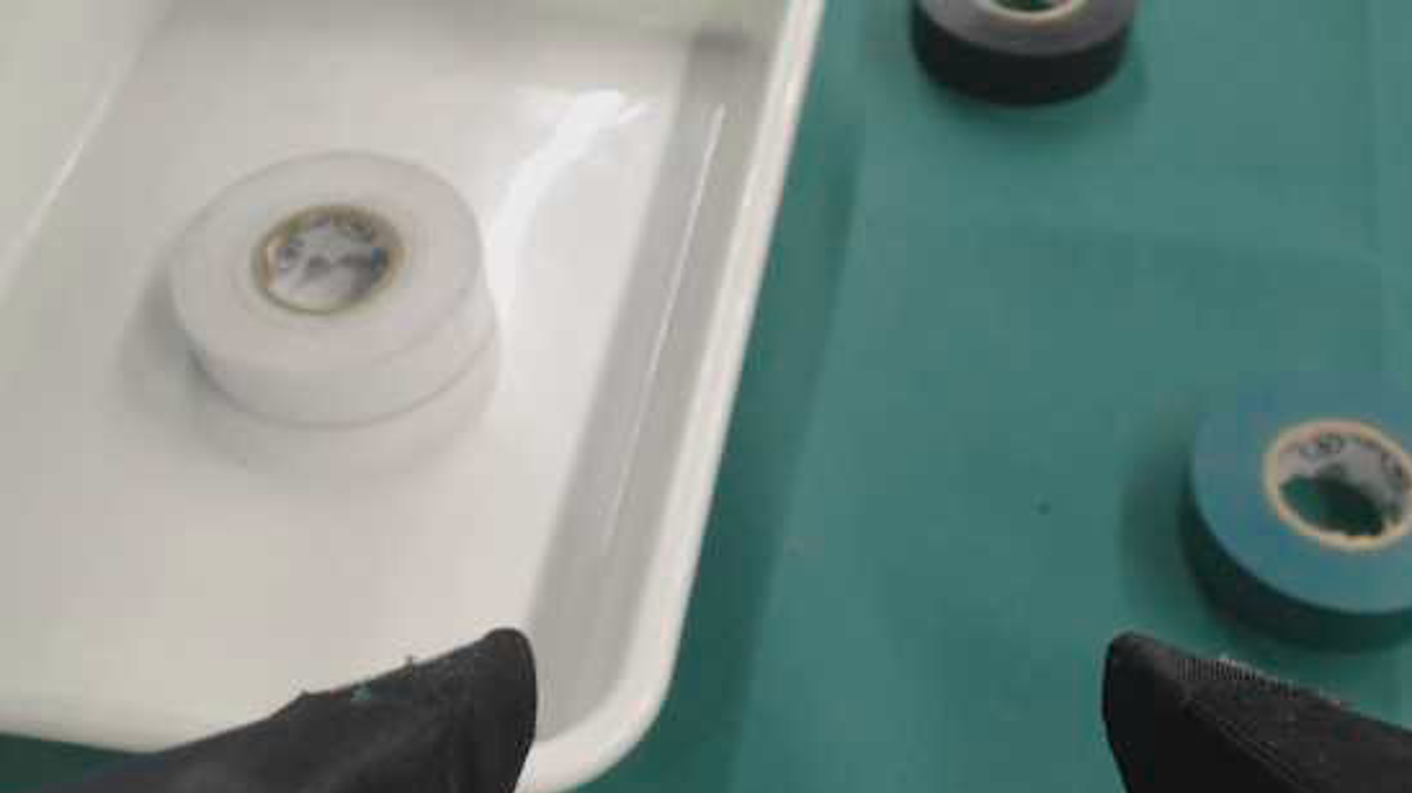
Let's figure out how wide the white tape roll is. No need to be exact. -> Approx. 7 centimetres.
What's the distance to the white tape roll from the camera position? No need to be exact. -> Approx. 41 centimetres.
